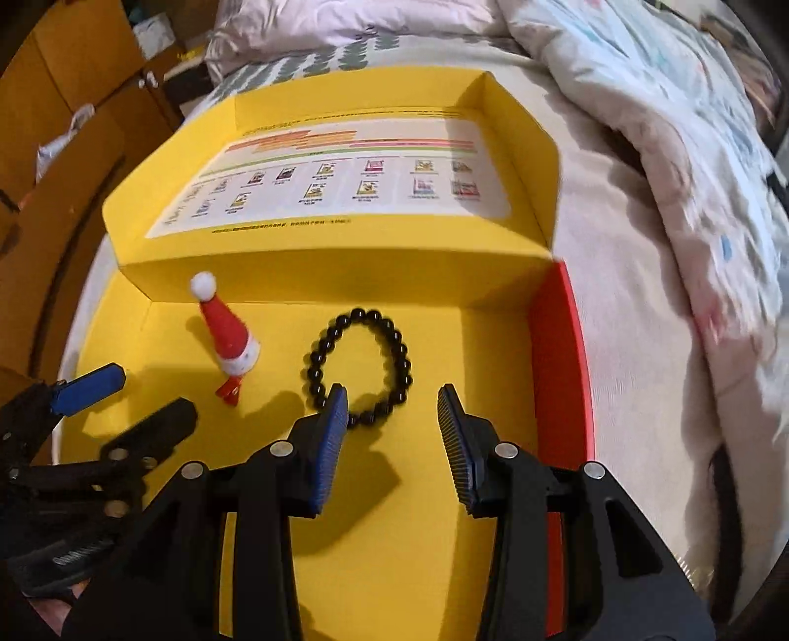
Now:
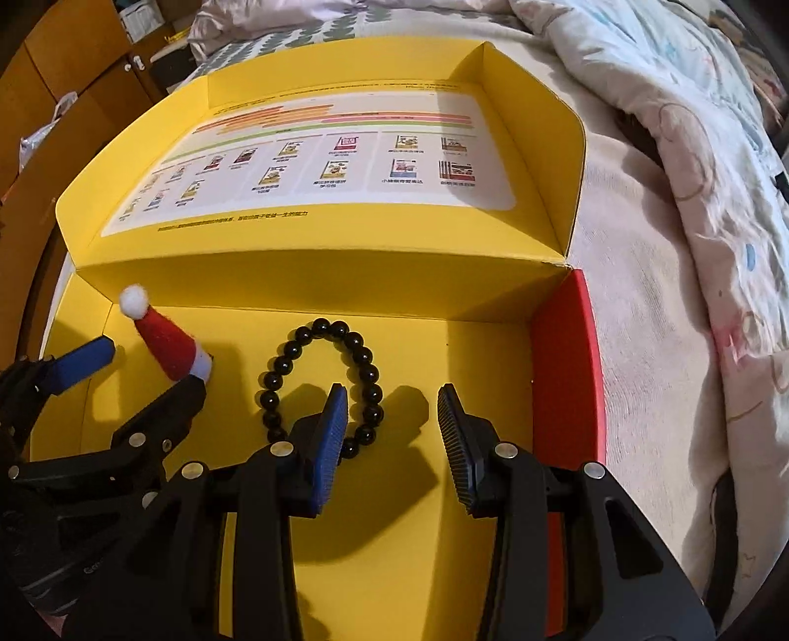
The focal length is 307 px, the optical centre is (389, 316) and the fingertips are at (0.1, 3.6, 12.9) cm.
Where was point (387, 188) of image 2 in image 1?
[412, 202]
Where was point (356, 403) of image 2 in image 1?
[389, 375]
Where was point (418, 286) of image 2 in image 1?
[439, 278]
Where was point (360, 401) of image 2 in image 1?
[393, 373]
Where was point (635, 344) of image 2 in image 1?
[621, 328]
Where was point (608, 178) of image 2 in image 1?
[595, 189]
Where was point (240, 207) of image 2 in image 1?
[291, 215]
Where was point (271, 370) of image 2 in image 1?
[315, 351]
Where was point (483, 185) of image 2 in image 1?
[486, 199]
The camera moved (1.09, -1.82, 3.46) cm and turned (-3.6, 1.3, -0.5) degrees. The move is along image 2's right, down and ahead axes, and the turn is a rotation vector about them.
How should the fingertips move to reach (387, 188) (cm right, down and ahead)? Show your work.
Same point in image 1: (412, 202)
Lens distortion: small
Corrected for the turn = (412, 202) rotated by (3.6, -1.3, 0.5) degrees = (407, 180)
Disparity in x = 407 − 387 = 20 px
Pixels from centre = 407 − 389 = 18 px
Depth = (focal length × move right − pixels from centre × move ahead) ÷ disparity = (307 × 1.09 − 18 × 3.46) ÷ 20 = (334.63 − 62.28) ÷ 20 = 272.35 ÷ 20 = 13.6 cm
Right of the camera ≈ -0.1 cm
Down from the camera ≈ -6.1 cm
Offset = (right, down, depth) − fingertips = (-0.1, -6.1, 13.6) − (0.1, 3.6, 12.9) = (-0.2, -9.7, 0.7) cm
Between the fingers? no
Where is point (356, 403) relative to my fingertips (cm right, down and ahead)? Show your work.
Same point in image 1: (389, 375)
Lens distortion: small
Corrected for the turn = (389, 375) rotated by (3.6, -1.3, 0.5) degrees = (382, 355)
Disparity in y = 355 − 403 = -48 px
Pixels from centre = 355 − 316 = 39 px
Depth = (focal length × move down − pixels from centre × move ahead) ÷ disparity = (307 × (-1.82) − 39 × 3.46) ÷ (-48) = (-558.74 − 134.94) ÷ (-48) = -693.68 ÷ (-48) = 14.5 cm
Right of the camera = (x − centre x) × depth ÷ focal length = (356 − 389) × 14.5 ÷ 307 = -1.6 cm
Down from the camera = (y − centre y) × depth ÷ focal length = (403 − 316) × 14.5 ÷ 307 = 4.1 cm
Offset = (right, down, depth) − fingertips = (-1.6, 4.1, 14.5) − (0.1, 3.6, 12.9) = (-1.7, 0.5, 1.6) cm
Between the fingers? maybe
